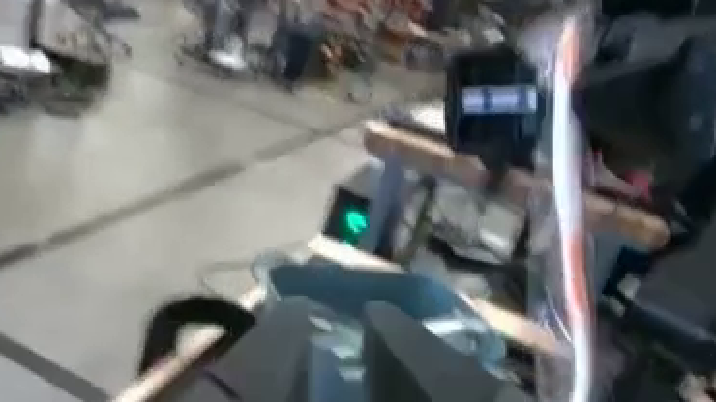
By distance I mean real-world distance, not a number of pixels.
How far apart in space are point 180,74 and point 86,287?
373.1cm

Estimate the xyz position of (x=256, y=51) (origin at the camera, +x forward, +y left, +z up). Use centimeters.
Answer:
(551.2, 90.6, 132.0)

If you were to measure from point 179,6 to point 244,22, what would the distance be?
629mm

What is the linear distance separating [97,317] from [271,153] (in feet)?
8.19

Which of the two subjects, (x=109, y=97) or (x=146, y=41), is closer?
(x=109, y=97)

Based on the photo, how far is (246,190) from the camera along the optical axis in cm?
356.4

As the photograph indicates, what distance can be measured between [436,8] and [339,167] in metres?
1.76

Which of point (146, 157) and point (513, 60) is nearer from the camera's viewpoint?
point (513, 60)

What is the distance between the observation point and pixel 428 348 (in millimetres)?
85

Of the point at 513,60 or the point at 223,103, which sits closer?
the point at 513,60

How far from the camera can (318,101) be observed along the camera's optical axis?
576.4 centimetres

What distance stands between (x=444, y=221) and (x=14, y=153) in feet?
7.15

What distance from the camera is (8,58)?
383.1 cm

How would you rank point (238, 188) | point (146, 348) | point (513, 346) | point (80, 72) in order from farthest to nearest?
point (80, 72) → point (238, 188) → point (513, 346) → point (146, 348)

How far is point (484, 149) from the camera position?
0.37 metres

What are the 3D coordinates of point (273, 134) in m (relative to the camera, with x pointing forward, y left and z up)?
(4.849, 0.663, 0.516)

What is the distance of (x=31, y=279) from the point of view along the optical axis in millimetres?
2081

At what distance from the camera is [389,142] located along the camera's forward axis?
170.6 centimetres

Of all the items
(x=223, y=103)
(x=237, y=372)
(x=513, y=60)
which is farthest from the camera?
(x=223, y=103)

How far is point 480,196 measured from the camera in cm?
167.5

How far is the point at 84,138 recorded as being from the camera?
11.650 feet

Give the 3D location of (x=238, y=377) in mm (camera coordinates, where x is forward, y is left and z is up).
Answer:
(73, 14, -21)

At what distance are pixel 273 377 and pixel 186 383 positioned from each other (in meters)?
0.46
